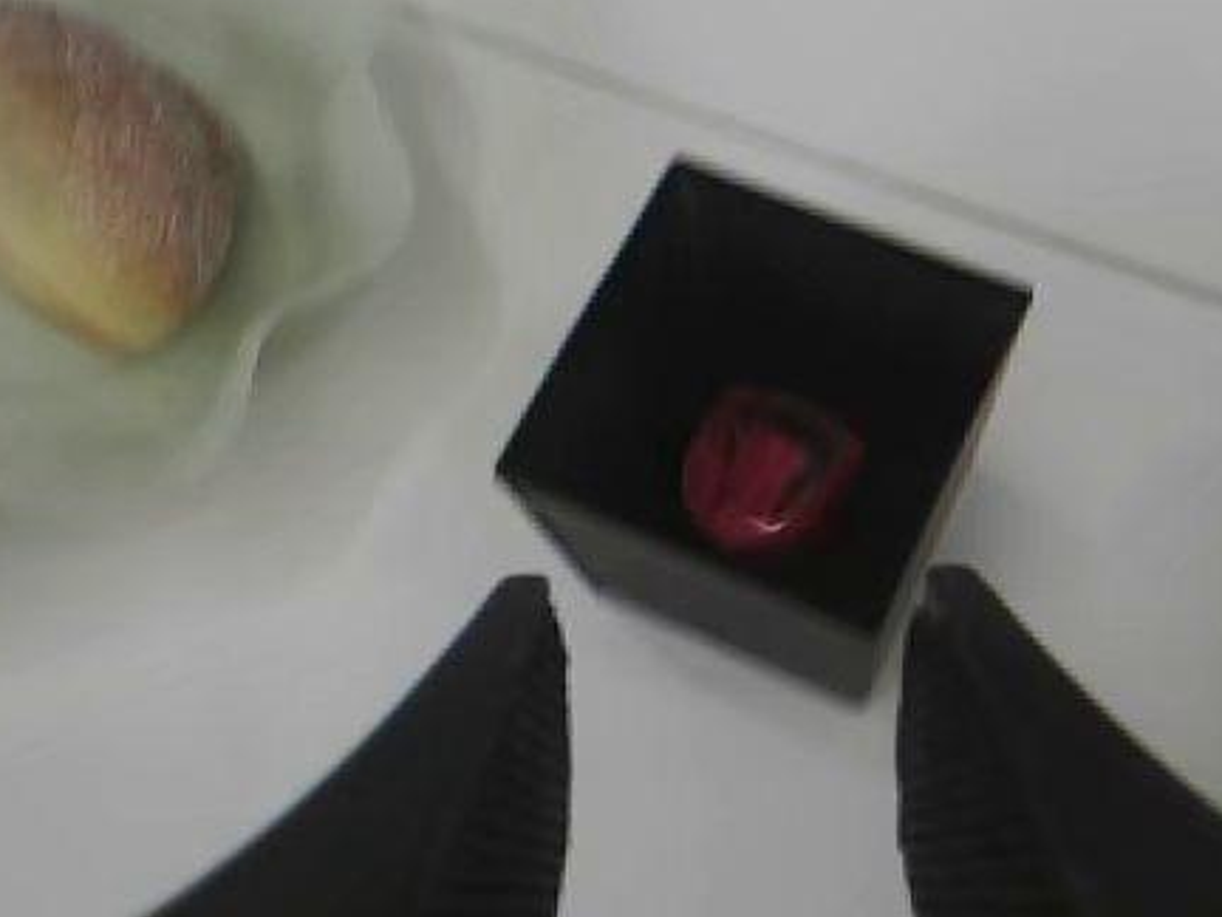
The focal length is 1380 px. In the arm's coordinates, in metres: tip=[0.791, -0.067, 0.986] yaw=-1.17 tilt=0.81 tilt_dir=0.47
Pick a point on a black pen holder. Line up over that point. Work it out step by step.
Black pen holder: at (807, 275)
Spot straight below the gripper: (781, 779)
Error right in the image ~ 0.010 m
Error up in the image ~ 0.090 m
Image right, in the arm's axes = (cos(yaw), sin(yaw)) = (cos(-1.17), sin(-1.17)) = (0.390, -0.921)
Image up, in the arm's axes = (-sin(yaw), cos(yaw)) = (0.921, 0.390)
Move = error right * image right + error up * image up = 0.010 * (0.390, -0.921) + 0.090 * (0.921, 0.390) = (0.087, 0.026) m
Goal = tip + move = (0.791, -0.067) + (0.087, 0.026) = (0.878, -0.041) m
Distance to move = sqrt(0.087**2 + 0.026**2) = 0.091 m
Lined up already (within 0.02 m)? 0.091 >= 0.02, so no
